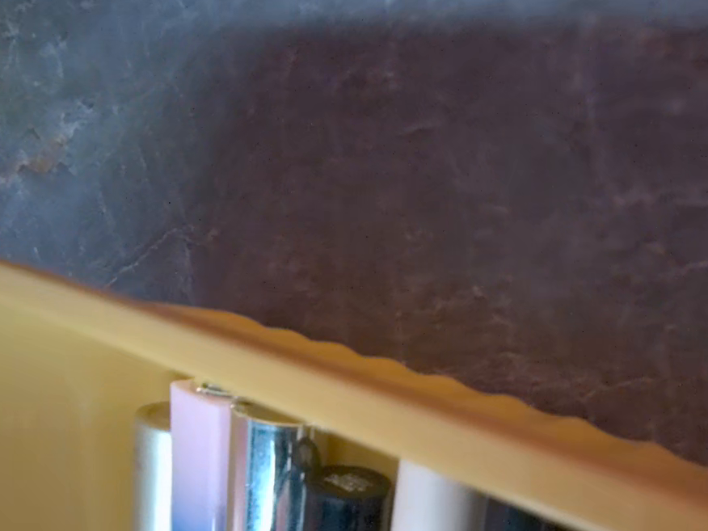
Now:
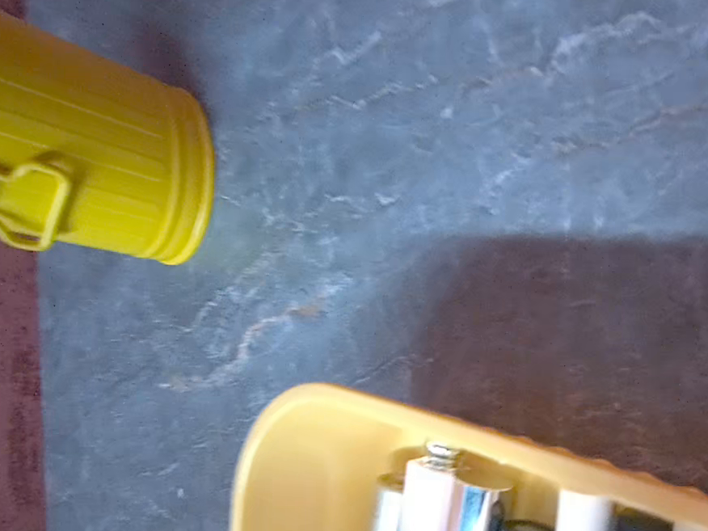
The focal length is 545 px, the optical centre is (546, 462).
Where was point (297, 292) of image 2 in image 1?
[24, 136]
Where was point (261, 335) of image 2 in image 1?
out of view
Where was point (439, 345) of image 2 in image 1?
[223, 208]
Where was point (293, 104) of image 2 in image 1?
out of view
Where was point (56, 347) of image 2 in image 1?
out of view
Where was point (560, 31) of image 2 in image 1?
out of view
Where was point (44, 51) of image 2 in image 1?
out of view
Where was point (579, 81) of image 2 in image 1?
out of view
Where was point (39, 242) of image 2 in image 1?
out of view
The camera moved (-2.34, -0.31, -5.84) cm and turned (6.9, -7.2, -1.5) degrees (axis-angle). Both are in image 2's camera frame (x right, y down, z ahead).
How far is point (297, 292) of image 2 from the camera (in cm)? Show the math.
Match in image 1: (24, 136)
Lens distortion: small, but non-square pixels can throw off triangulation
Estimated depth ≈ 27.3 cm
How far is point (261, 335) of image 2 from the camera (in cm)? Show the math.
Match in image 1: out of view, so can't triangulate
Estimated depth ≈ 29.1 cm
